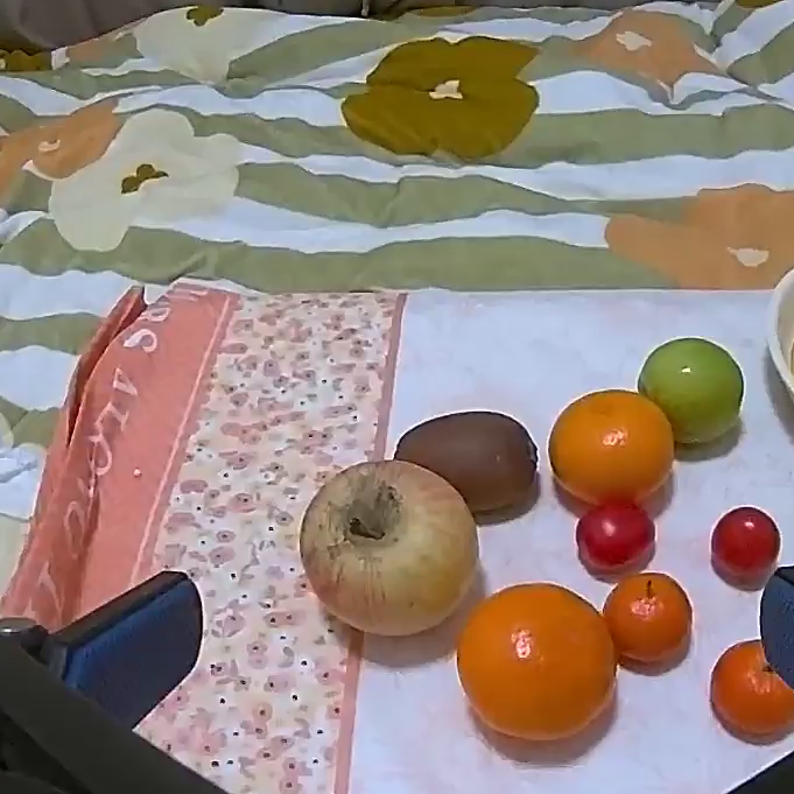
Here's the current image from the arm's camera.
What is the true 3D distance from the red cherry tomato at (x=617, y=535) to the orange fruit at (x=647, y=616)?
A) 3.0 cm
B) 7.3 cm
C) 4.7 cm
C
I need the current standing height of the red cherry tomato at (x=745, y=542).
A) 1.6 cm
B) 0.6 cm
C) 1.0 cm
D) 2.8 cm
D
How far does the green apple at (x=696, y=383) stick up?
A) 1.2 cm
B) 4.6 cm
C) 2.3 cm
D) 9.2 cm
B
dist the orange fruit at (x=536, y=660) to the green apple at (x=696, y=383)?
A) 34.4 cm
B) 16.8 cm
B
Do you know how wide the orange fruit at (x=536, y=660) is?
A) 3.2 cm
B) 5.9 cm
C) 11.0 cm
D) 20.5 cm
B
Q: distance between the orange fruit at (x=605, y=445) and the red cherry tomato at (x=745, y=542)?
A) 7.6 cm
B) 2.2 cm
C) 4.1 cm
A
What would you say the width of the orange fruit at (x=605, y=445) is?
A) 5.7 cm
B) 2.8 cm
A
